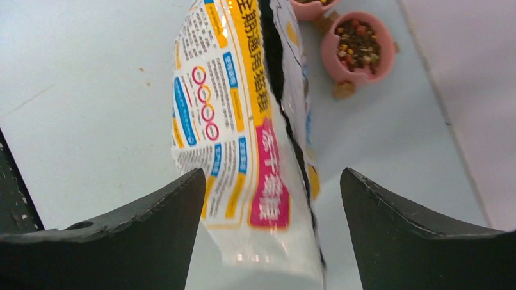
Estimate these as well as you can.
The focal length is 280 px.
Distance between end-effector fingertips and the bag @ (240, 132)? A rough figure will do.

around 10 cm

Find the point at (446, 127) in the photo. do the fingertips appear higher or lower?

lower

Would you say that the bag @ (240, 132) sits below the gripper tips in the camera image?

no

